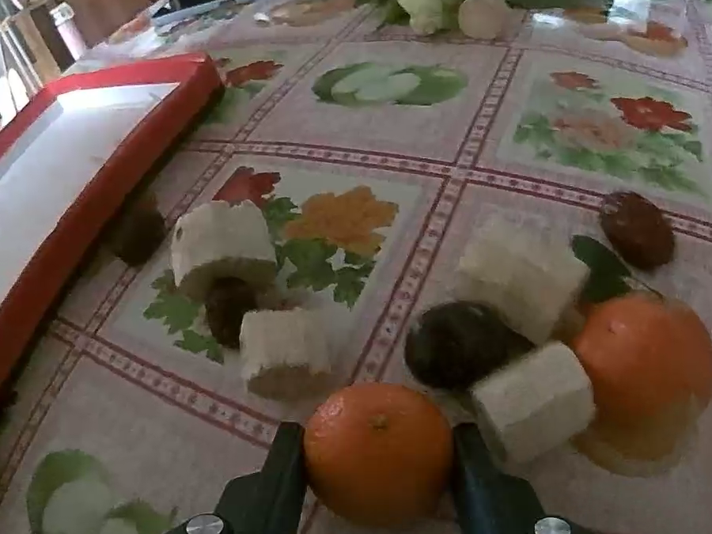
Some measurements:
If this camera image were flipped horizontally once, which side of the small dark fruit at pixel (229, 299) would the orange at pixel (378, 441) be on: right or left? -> left
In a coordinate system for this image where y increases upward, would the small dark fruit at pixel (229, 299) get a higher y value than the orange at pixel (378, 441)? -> yes
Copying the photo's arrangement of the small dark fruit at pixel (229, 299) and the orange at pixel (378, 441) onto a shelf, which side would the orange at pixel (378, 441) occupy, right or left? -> right
